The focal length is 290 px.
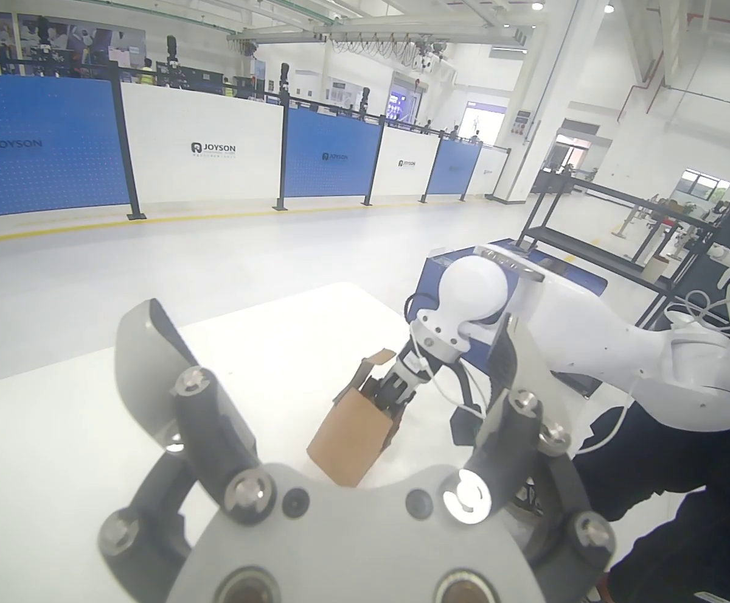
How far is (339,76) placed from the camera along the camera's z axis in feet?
18.407

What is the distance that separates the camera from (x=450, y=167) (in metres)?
5.053

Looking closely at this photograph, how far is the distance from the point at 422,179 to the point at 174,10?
481.5 centimetres

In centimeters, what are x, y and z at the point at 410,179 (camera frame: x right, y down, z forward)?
(73.5, -195.3, 465.6)

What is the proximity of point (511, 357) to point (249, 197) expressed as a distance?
12.118ft

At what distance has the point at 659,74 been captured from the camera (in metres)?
5.015

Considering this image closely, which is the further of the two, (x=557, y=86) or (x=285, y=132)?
(x=557, y=86)

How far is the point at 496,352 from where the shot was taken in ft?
0.379

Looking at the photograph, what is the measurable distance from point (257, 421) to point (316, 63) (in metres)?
7.240

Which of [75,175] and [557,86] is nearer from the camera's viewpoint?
[75,175]

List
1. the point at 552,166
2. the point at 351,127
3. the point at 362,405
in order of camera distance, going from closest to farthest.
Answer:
the point at 362,405 < the point at 351,127 < the point at 552,166

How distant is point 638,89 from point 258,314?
846.2 cm

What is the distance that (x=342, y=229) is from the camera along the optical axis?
342.9 cm

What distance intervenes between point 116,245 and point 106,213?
589mm

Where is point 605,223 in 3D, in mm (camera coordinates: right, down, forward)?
(4508, -1463, 5315)

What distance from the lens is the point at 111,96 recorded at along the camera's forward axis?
6.990 ft

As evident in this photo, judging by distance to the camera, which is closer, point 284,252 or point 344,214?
point 284,252

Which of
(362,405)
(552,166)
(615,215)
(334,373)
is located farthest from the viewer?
(552,166)

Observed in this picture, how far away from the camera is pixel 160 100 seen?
7.734 ft

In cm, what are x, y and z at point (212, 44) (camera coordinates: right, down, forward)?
(-272.8, -459.0, 486.2)

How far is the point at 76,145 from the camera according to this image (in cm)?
213.2

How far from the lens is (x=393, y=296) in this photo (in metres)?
2.369

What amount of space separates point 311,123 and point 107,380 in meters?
3.545
